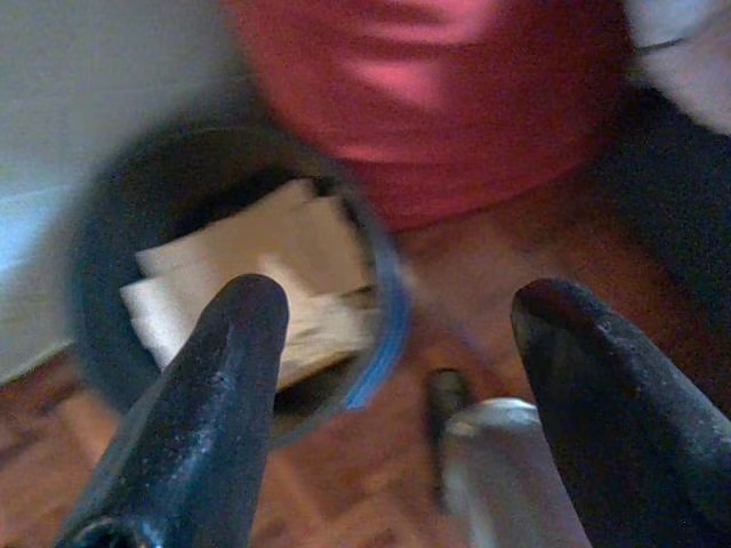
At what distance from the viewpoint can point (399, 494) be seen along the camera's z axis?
2.008ft

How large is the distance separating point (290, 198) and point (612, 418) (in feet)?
1.40

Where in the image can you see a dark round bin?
[97, 218]

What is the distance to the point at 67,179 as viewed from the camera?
15.51 inches

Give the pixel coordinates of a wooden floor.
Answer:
(457, 287)

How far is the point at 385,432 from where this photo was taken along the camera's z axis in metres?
0.62

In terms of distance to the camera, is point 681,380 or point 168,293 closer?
point 681,380

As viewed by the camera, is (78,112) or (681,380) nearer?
(681,380)

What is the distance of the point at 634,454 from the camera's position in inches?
2.47

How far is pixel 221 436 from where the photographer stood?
2.40 inches

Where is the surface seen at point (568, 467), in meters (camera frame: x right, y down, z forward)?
(0.036, 0.034, 0.080)

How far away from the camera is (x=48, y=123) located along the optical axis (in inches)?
13.59

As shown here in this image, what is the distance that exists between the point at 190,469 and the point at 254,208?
43.7 centimetres

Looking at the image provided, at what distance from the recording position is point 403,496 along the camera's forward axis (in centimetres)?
61.1

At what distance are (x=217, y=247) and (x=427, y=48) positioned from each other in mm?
314

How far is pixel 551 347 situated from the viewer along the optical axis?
0.09 meters

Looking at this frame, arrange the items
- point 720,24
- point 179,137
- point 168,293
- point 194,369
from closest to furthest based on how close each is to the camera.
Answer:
point 194,369 < point 720,24 < point 179,137 < point 168,293

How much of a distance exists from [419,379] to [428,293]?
117 mm

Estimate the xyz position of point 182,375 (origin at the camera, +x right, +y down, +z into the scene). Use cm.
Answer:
(-2.5, 1.4, 6.4)
